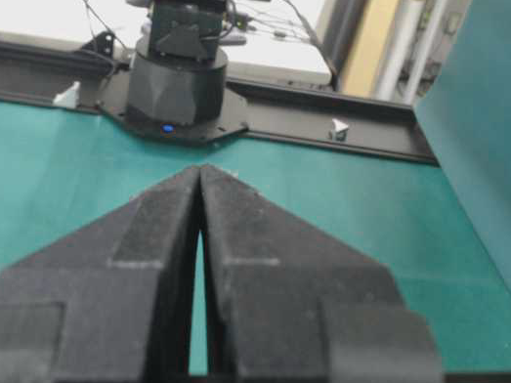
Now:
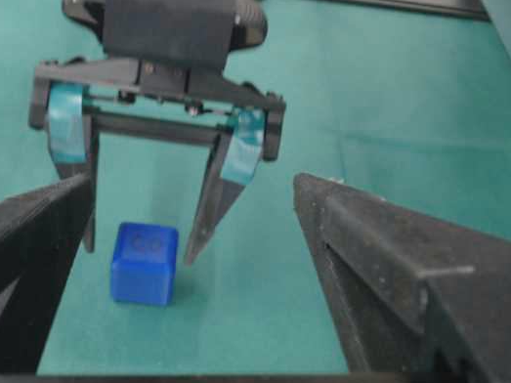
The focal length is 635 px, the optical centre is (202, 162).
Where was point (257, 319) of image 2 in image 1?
out of view
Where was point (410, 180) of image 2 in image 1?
hidden
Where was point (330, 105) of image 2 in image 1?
hidden
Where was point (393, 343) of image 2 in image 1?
on the gripper
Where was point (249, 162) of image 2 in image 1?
hidden
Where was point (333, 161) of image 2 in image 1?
hidden
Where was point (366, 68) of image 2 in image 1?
[327, 207]
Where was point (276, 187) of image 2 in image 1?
hidden
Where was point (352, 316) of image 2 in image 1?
on the gripper
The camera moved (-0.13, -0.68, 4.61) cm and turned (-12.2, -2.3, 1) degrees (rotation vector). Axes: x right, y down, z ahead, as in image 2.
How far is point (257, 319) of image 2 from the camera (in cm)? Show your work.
Match in image 1: out of view, so can't triangulate
Depth by eye ~ 42.8 cm
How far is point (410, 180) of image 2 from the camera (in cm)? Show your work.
Match in image 1: hidden, so can't triangulate
Depth by eye ~ 54.8 cm
